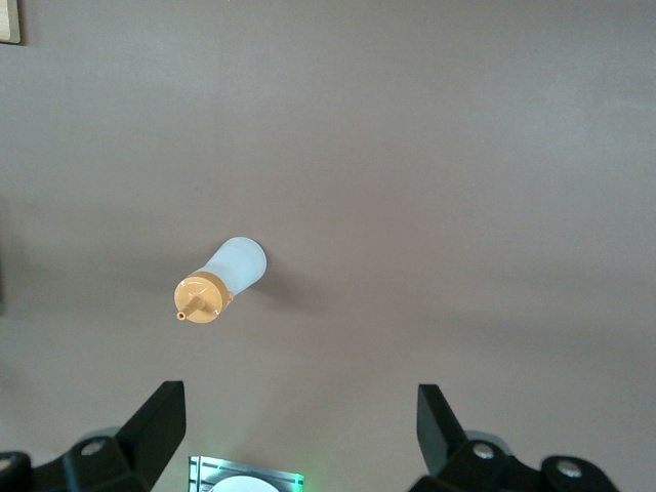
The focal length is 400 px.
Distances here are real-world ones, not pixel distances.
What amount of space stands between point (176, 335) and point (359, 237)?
1.055ft

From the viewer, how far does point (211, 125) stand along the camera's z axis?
52.6 cm

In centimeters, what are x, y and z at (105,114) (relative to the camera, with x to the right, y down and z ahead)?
(-30.8, -18.2, 53.7)

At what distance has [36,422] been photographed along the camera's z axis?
26.70 inches

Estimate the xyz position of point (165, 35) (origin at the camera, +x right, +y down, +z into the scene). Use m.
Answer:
(-0.212, -0.273, 0.504)

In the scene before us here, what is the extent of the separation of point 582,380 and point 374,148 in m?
0.445

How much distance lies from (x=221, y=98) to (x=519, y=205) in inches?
16.22

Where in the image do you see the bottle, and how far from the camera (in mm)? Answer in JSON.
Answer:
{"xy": [223, 277], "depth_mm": 440}

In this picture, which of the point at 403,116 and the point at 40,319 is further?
the point at 40,319

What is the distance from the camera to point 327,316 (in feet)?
1.895

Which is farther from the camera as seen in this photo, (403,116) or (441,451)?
(403,116)

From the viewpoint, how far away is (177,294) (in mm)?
417

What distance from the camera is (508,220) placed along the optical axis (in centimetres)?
52.0

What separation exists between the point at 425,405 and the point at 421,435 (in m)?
0.017

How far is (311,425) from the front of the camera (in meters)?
0.627

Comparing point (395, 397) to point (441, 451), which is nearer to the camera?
point (441, 451)

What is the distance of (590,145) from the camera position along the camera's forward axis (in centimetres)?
48.8

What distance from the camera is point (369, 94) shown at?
1.636 feet
